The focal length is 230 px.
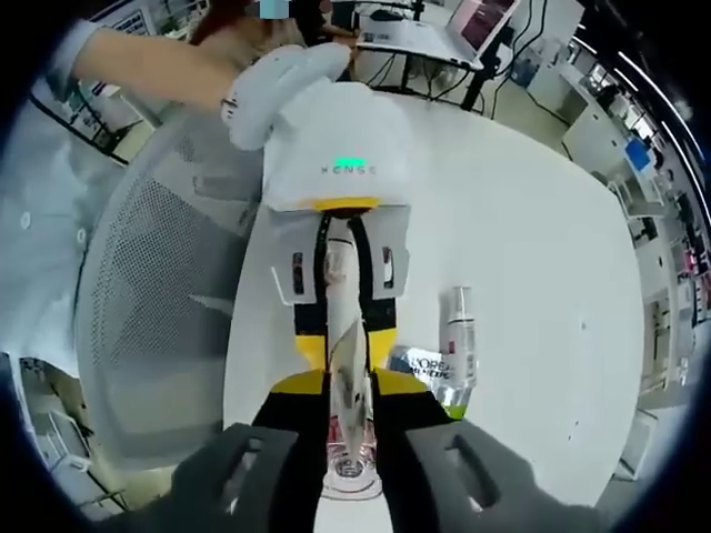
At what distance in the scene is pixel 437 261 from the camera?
0.29 meters

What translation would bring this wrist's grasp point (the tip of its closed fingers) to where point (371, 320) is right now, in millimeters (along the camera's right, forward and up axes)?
(1, 26, 19)

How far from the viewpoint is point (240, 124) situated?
0.225 ft

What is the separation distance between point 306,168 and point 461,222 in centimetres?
29.8

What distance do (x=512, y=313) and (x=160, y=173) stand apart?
0.51 m

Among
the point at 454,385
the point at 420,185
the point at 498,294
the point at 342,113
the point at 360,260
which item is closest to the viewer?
the point at 342,113

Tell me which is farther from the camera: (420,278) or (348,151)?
(420,278)

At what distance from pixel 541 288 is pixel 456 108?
1.390ft

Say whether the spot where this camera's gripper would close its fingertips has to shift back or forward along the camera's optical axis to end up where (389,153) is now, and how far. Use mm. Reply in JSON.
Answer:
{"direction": "back", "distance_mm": 56}

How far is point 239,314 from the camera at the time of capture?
25.8 centimetres

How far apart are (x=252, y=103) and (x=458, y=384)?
293mm

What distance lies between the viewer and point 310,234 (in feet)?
0.45

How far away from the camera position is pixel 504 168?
358mm

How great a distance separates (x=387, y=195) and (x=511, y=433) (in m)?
0.37

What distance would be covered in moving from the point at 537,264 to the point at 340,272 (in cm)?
31.8

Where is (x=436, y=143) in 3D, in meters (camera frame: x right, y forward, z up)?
(0.150, 0.361, 0.221)

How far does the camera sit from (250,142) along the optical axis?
0.256 ft

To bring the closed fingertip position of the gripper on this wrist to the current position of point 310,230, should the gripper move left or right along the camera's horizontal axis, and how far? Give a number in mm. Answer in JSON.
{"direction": "left", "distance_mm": 36}

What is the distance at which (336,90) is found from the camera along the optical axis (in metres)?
0.07

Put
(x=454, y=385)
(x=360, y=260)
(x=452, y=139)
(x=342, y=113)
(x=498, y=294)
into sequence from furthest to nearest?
1. (x=452, y=139)
2. (x=498, y=294)
3. (x=454, y=385)
4. (x=360, y=260)
5. (x=342, y=113)

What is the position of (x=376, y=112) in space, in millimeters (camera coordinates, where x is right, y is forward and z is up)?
(8, 71, 55)

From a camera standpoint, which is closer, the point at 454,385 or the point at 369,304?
the point at 369,304

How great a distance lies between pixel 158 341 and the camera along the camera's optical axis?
0.684 feet

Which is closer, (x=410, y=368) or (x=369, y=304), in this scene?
(x=369, y=304)

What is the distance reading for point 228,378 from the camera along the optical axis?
232mm

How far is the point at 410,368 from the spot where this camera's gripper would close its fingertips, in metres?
0.14

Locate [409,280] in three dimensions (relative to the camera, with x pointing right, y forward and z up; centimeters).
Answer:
(6.9, 28.1, -1.7)
